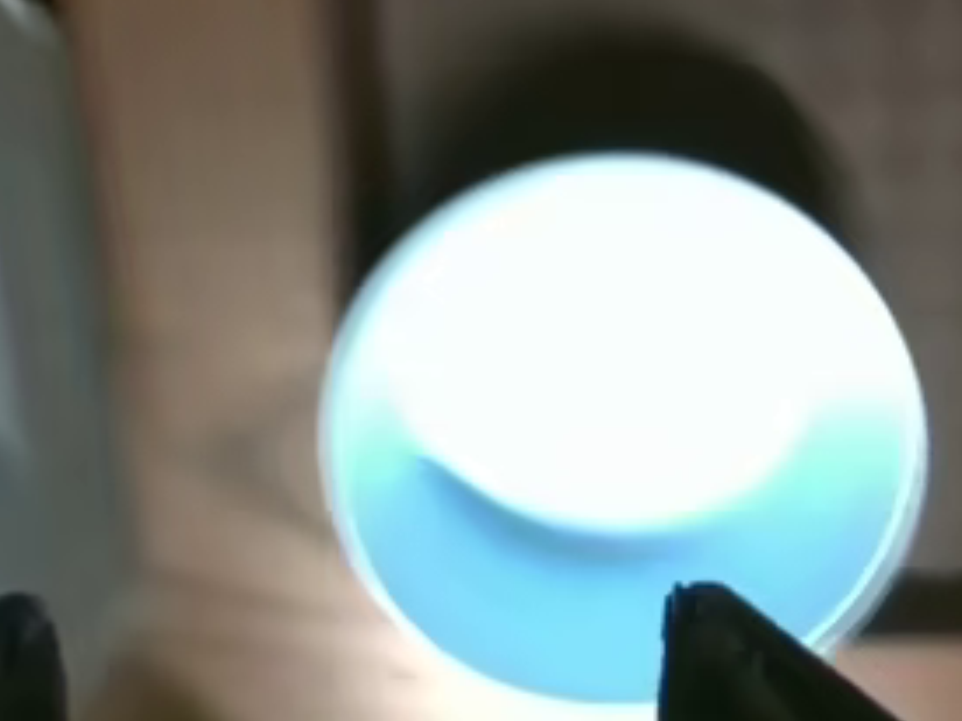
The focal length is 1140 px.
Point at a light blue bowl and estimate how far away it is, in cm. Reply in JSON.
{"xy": [529, 582], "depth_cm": 27.0}
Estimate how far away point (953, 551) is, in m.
0.274
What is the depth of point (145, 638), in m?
0.306
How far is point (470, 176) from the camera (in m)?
0.270
